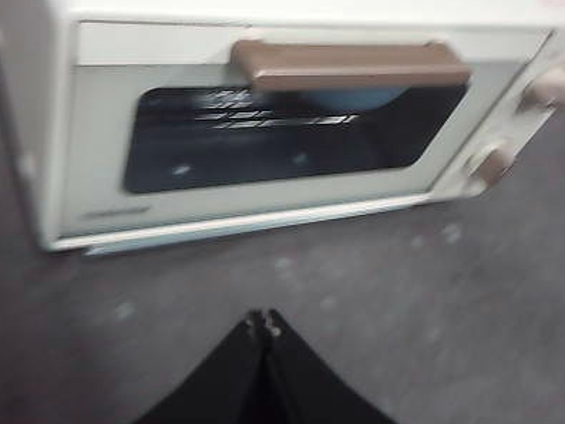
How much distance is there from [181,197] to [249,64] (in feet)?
0.429

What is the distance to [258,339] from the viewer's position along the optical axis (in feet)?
0.371

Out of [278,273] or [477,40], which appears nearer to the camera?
[477,40]

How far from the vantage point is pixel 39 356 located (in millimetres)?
384

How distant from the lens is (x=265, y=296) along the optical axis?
461mm

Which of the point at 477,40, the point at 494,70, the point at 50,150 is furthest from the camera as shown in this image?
the point at 494,70

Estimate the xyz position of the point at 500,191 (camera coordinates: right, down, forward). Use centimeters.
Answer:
(20.5, -2.0, 61.6)

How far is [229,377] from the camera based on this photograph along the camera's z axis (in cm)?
9.9

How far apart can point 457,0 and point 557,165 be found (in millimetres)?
353

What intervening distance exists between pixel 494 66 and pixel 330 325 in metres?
0.205

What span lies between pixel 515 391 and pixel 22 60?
1.318 feet

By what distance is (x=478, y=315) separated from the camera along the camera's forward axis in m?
0.508

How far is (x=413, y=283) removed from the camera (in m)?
0.509

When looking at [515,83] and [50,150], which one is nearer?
[50,150]

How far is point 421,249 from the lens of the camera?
535 mm

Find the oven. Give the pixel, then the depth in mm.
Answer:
[295, 46], 324 mm

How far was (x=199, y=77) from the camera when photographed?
0.327 metres

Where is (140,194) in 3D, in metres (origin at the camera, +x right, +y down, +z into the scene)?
(-0.087, -0.011, 0.392)
